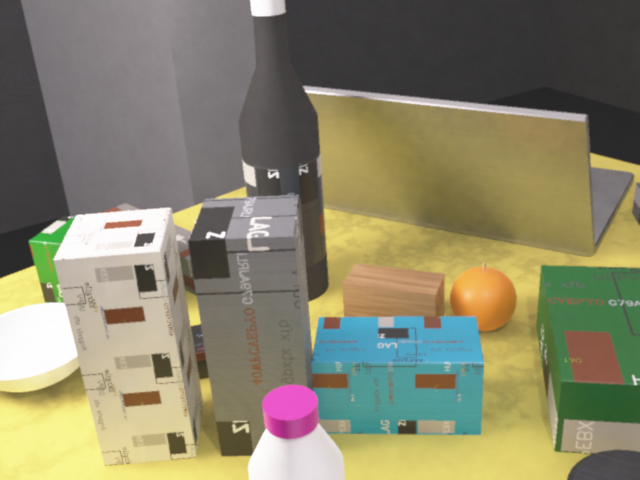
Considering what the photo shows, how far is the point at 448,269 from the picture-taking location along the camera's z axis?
83.7cm

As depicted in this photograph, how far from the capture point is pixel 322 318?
2.092 feet

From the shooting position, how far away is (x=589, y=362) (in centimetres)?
56.8

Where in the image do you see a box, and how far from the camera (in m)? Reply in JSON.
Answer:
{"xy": [251, 308], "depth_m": 0.537}

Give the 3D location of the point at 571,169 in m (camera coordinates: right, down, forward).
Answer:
(0.237, -0.066, 0.732)

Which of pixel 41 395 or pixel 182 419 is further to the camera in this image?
pixel 41 395

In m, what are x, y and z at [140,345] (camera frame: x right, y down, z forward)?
(-0.127, 0.075, 0.550)

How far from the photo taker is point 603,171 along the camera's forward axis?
1017 mm

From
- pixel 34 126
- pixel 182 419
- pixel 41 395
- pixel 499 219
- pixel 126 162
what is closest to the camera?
pixel 182 419

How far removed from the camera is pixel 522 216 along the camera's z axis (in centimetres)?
83.0

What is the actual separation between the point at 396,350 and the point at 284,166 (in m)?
0.221

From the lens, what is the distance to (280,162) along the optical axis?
2.368ft

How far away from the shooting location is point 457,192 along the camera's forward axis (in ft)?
2.766

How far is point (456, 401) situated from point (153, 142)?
1.269 meters

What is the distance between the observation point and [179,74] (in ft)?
5.089

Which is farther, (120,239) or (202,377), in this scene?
(202,377)

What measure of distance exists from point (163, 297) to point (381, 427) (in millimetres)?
203

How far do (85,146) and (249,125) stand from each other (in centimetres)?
142.1
